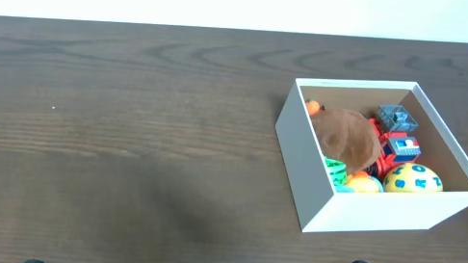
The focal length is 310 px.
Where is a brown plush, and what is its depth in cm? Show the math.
Location: (348, 139)
Edge pixels: (336, 109), (358, 169)
Apparent span = sqrt((358 - 336)**2 + (169 - 109)**2) = 64 px
Physical span ~ 8.6 cm
Distance = focal length * physical span / apparent span = 310 * 8.6 / 64 = 41.7 cm
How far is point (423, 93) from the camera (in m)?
0.434
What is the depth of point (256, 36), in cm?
65.7
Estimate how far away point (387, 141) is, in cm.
42.6
